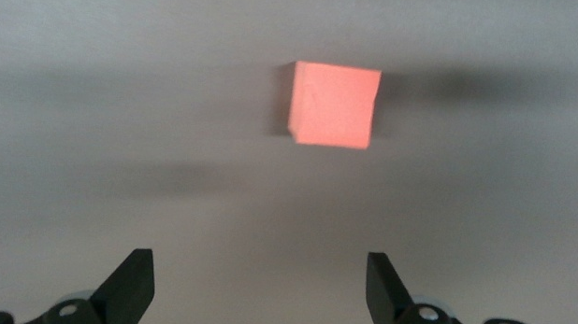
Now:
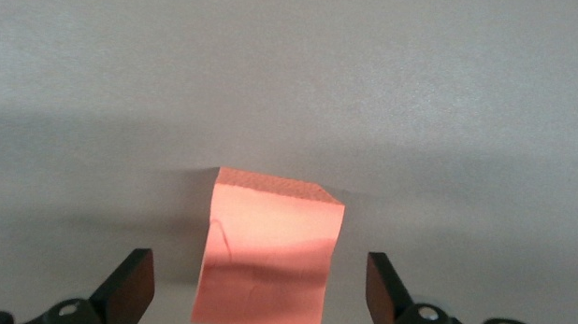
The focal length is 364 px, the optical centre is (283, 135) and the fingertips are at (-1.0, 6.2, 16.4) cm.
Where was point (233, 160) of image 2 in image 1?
[304, 55]
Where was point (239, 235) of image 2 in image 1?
[321, 95]
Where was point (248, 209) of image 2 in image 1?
[325, 79]
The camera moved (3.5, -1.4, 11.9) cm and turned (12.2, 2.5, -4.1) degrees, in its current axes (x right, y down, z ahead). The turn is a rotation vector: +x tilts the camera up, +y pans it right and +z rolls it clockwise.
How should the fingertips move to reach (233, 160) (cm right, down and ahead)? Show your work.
Same point in image 1: (304, 55)
Lens distortion: small
Corrected for the turn = (304, 55) rotated by (-12.2, -2.5, 4.1) degrees = (291, 135)
Shift in x = 291 − 233 = 58 px
Pixels from centre = 291 − 283 = 8 px
Depth = (focal length × move right − pixels from centre × move ahead) ÷ shift = (364 × 3.5 − 8 × 11.9) ÷ 58 = (1274 − 95.2) ÷ 58 = 1178.8 ÷ 58 = 20.3 cm
Right of the camera = (x − centre x) × depth ÷ focal length = (233 − 283) × 20.3 ÷ 364 = -2.8 cm
Down from the camera = (y − centre y) × depth ÷ focal length = (160 − 135) × 20.3 ÷ 364 = 1.4 cm
From the fingertips = (right, down, depth) − fingertips = (-2.8, 1.4, 20.3) − (-1.0, 6.2, 16.4) = (-1.8, -4.8, 3.9) cm
If I closed now, would that point be between the fingertips? no
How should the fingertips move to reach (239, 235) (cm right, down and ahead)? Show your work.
Same point in image 1: (321, 95)
Lens distortion: small
Corrected for the turn = (321, 95) rotated by (-12.2, -2.5, 4.1) degrees = (305, 175)
Shift in x = 305 − 239 = 66 px
Pixels from centre = 305 − 283 = 22 px
Depth = (focal length × move right − pixels from centre × move ahead) ÷ shift = (364 × 3.5 − 22 × 11.9) ÷ 66 = (1274 − 261.8) ÷ 66 = 1012.2 ÷ 66 = 15.3 cm
Right of the camera = (x − centre x) × depth ÷ focal length = (239 − 283) × 15.3 ÷ 364 = -1.8 cm
Down from the camera = (y − centre y) × depth ÷ focal length = (235 − 135) × 15.3 ÷ 364 = 4.2 cm
From the fingertips = (right, down, depth) − fingertips = (-1.8, 4.2, 15.3) − (-1.0, 6.2, 16.4) = (-0.8, -2.0, -1.1) cm
If I closed now, would that point be between the fingertips? no
